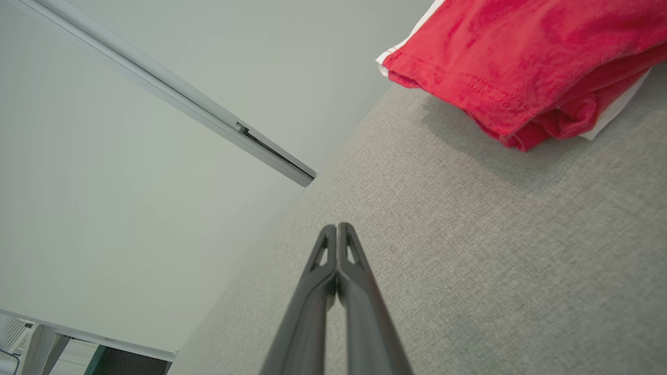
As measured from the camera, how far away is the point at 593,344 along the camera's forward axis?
0.105 meters

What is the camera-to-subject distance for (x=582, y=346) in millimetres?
107

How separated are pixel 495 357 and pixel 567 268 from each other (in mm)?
59

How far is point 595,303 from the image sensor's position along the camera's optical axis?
11.1cm

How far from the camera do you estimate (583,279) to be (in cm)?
11.9

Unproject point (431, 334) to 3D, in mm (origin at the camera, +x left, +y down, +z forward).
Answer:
(-64, 94, 163)

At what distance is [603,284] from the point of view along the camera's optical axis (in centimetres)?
11.2

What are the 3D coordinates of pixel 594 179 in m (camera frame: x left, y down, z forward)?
(-0.145, -0.004, 0.137)

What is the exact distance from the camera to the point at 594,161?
14.2 cm

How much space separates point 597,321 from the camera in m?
0.107

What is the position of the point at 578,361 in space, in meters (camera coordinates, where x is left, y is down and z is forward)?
(-0.108, 0.077, 0.106)

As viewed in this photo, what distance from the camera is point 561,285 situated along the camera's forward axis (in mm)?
124

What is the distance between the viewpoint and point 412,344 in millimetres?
169
